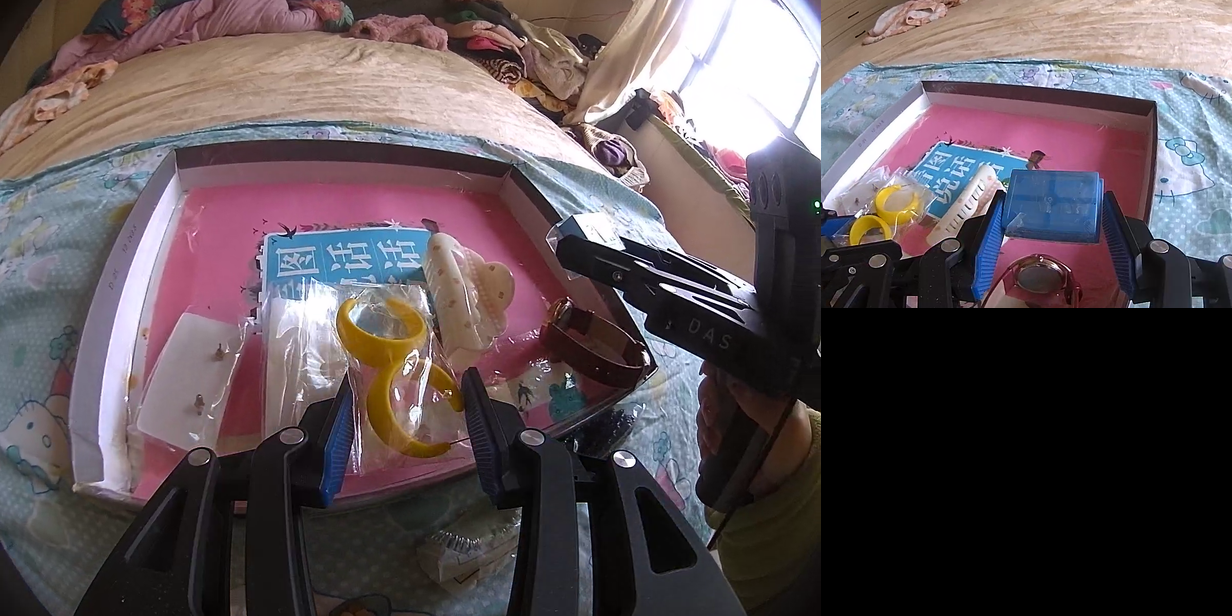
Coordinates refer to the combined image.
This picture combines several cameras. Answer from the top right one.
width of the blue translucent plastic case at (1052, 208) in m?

0.042

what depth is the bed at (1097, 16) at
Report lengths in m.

0.537

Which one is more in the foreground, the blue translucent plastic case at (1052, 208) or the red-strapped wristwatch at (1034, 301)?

blue translucent plastic case

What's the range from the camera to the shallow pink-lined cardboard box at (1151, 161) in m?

0.174

